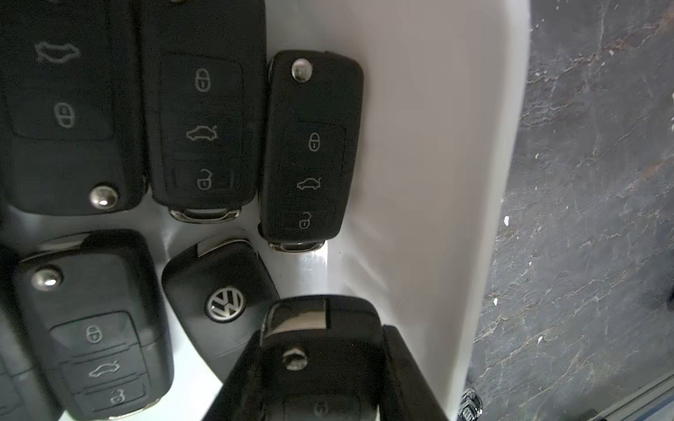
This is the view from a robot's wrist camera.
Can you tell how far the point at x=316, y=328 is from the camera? 7.9cm.
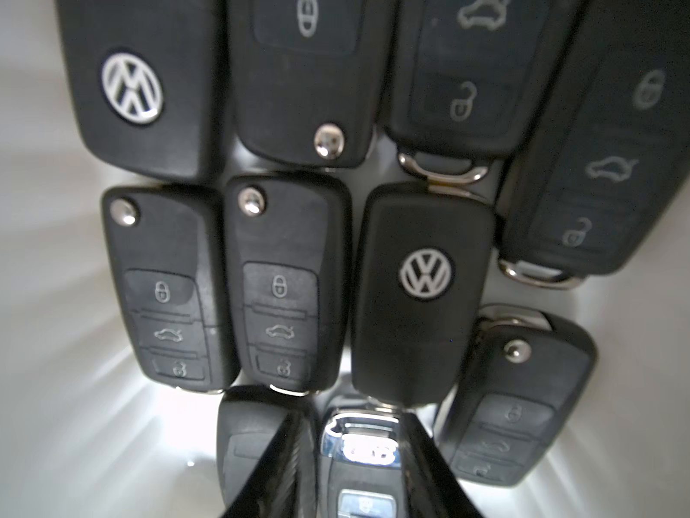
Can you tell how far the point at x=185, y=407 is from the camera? 11.4cm.
